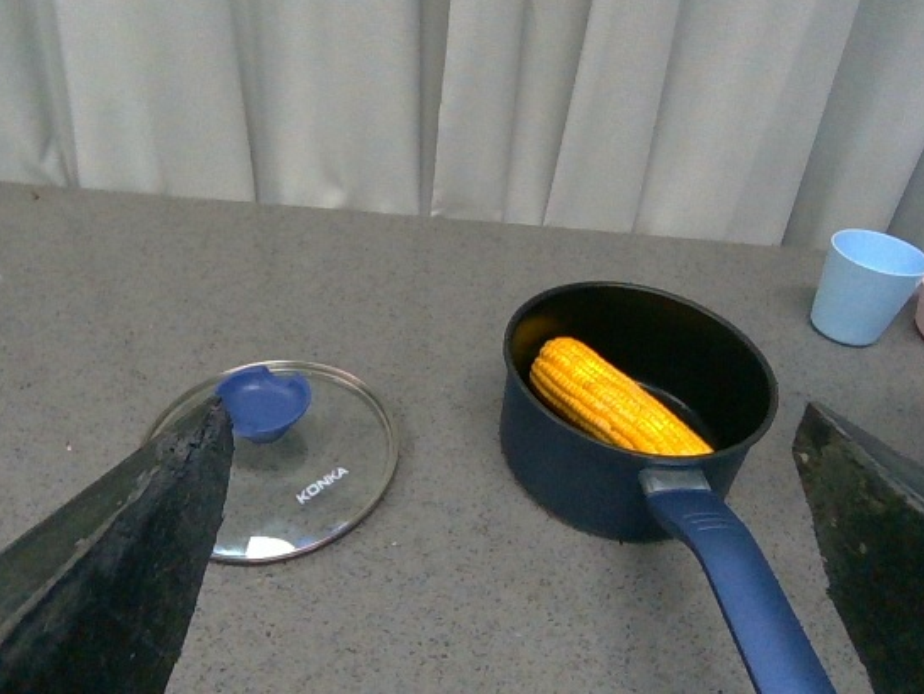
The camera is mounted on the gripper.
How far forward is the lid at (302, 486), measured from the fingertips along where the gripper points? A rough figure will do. Roughly 0.23 m
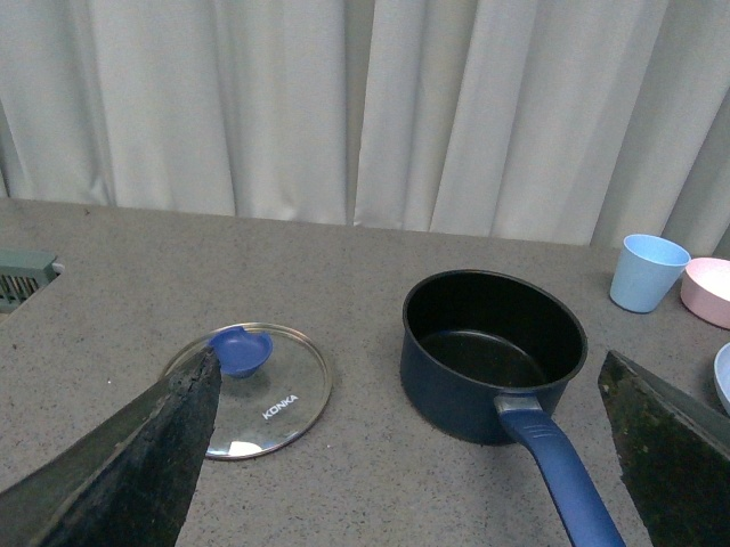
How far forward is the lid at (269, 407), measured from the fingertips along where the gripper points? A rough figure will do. Roughly 0.23 m
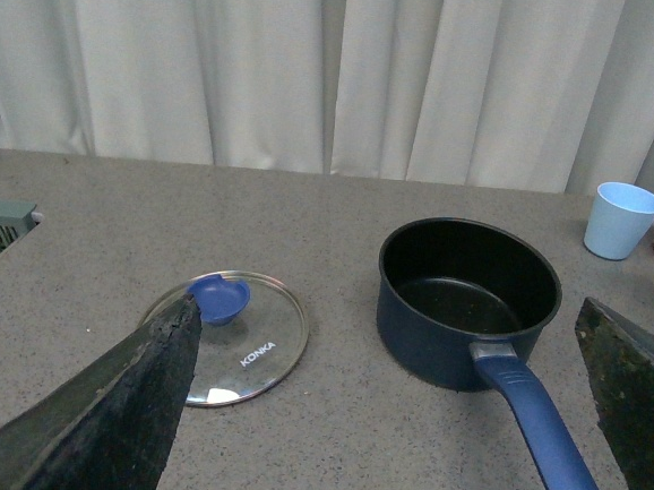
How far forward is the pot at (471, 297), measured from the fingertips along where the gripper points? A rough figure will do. Roughly 0.32 m
